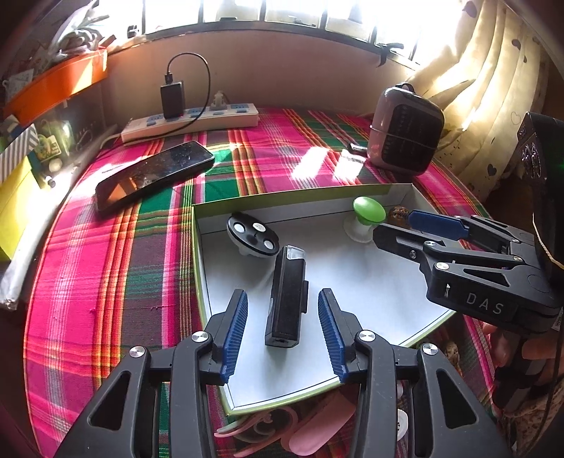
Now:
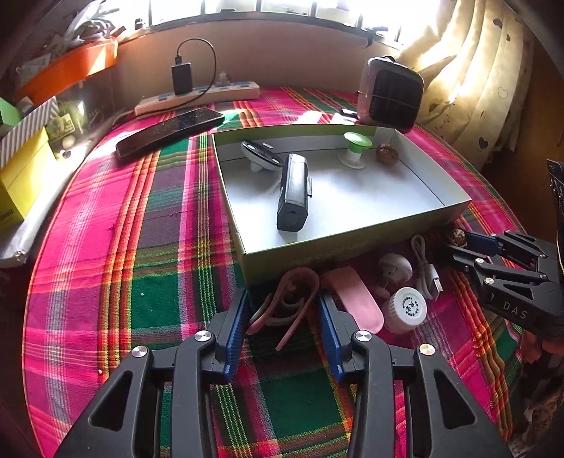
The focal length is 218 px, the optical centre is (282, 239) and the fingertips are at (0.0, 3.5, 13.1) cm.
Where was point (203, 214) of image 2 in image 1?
[185, 313]
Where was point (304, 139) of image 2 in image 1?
[305, 205]
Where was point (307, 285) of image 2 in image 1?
[284, 418]
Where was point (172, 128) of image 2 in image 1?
[154, 173]
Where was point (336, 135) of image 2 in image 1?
[344, 198]
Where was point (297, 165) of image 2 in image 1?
[293, 266]
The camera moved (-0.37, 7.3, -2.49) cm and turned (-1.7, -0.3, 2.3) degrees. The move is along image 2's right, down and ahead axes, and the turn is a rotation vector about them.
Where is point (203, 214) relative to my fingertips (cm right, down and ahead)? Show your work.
In image 1: (185, 313)
Lens distortion: too large to triangulate
Depth by eye ≈ 16.7 cm
Right of the camera ≈ -6.3 cm
Down from the camera ≈ -2.0 cm
Offset = (right, down, depth) − fingertips = (-6.3, -2.0, 16.7) − (0.0, 3.5, 13.1) = (-6.3, -5.5, 3.6) cm
Between the fingers? no
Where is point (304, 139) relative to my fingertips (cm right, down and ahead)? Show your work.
In image 1: (305, 205)
Lens distortion: too large to triangulate
Depth by eye ≈ 22.4 cm
Right of the camera ≈ 2.5 cm
Down from the camera ≈ -11.2 cm
Offset = (right, down, depth) − fingertips = (2.5, -11.2, 22.4) − (0.0, 3.5, 13.1) = (2.5, -14.7, 9.3) cm
Between the fingers? no
